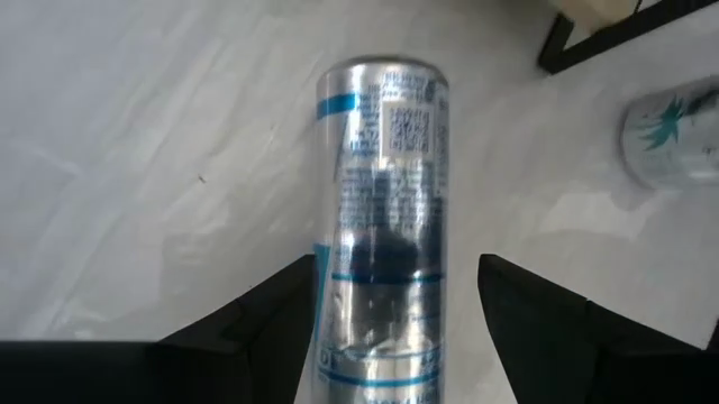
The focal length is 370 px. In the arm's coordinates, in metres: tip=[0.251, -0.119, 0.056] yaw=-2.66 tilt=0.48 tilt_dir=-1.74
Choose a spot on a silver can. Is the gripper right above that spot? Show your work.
Silver can: at (382, 213)
Where the gripper would land: (389, 267)
Gap right in the picture ≈ -0.001 m
Gap up in the picture ≈ 0.017 m
Picture right, in the arm's axes = (cos(yaw), sin(yaw)) = (cos(-2.66), sin(-2.66)) = (-0.886, -0.463)
Picture up, in the arm's axes = (-sin(yaw), cos(yaw)) = (0.463, -0.886)
Move = gap right · picture right + gap up · picture up = -0.001 · (-0.886, -0.463) + 0.017 · (0.463, -0.886) = (0.009, -0.015) m
Goal = tip + move = (0.251, -0.119) + (0.009, -0.015) = (0.260, -0.134) m
Distance to move = √(0.009² + (-0.015)²) = 0.017 m
Lined up (within 0.02 m)? 0.017 < 0.02, so yes
